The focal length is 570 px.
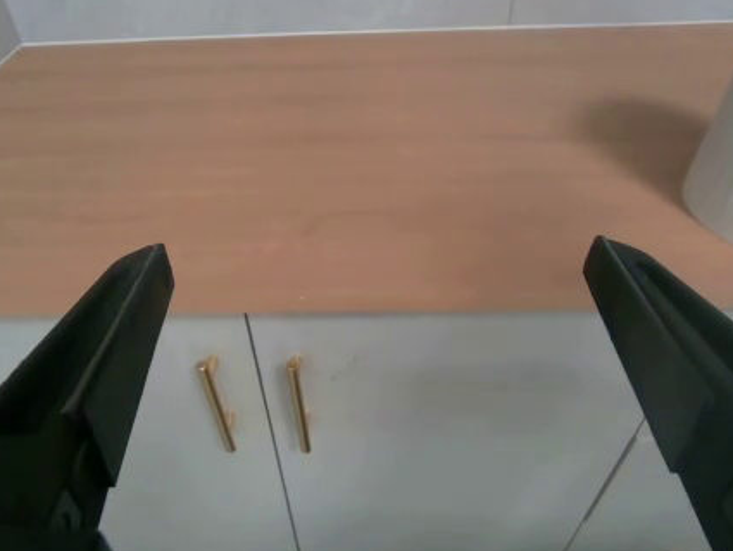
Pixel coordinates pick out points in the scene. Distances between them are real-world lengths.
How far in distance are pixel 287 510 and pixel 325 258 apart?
1.539ft

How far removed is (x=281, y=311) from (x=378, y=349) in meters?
0.103

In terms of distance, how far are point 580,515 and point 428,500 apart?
224 mm

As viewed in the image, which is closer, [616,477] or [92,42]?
[616,477]

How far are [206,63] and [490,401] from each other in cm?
62.8

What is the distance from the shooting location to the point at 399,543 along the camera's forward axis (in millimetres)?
892

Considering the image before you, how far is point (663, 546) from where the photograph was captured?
0.893 metres

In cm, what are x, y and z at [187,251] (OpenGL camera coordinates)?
(-16.2, 2.2, -49.4)

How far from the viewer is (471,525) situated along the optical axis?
83.0 centimetres

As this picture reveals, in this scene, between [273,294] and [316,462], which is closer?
[273,294]

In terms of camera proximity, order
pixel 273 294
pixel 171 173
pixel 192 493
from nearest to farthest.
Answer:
pixel 273 294
pixel 171 173
pixel 192 493

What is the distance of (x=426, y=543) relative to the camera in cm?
89.1

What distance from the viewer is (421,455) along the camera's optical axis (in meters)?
0.660

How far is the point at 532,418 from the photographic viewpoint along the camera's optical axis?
0.604m

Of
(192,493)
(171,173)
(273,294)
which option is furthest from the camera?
(192,493)

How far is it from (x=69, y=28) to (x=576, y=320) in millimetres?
892

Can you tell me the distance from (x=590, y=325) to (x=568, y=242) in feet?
0.245

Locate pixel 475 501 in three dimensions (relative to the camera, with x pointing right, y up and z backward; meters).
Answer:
(0.146, -0.308, -0.763)

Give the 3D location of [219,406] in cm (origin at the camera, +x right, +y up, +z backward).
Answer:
(-14.2, -12.6, -52.7)

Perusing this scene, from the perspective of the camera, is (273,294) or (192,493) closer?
(273,294)

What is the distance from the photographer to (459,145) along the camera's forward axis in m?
0.634

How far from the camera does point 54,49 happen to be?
2.899 ft

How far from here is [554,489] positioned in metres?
0.735
